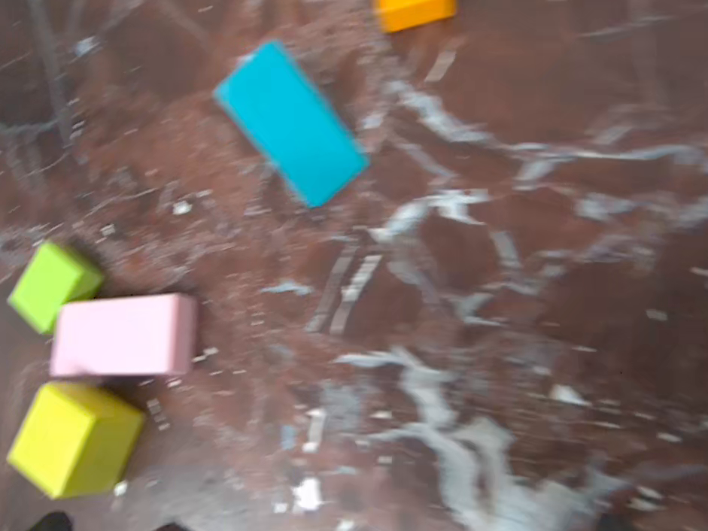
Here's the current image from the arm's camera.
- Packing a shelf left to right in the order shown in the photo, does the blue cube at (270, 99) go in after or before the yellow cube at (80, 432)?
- After.
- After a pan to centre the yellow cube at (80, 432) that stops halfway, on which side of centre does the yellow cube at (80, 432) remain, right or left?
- Left.
